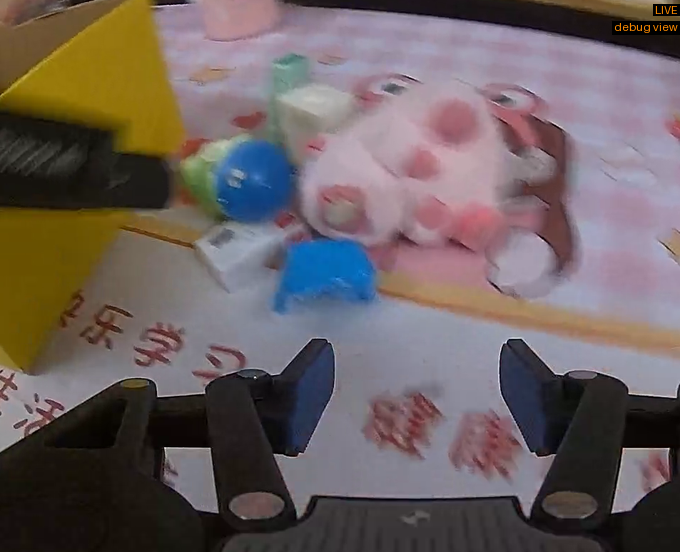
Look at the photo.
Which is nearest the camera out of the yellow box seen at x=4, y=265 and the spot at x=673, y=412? The spot at x=673, y=412.
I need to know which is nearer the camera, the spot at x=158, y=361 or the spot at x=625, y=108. The spot at x=158, y=361.
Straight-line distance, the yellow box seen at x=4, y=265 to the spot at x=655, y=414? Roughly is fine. 27 cm.
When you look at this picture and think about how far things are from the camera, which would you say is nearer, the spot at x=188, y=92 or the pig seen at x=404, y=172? The pig seen at x=404, y=172.
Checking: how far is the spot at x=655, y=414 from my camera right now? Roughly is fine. 8 cm.
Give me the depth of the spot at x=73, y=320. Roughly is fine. 27 cm.
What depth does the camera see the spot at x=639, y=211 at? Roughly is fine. 28 cm.
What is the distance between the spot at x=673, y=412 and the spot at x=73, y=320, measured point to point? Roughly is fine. 29 cm.
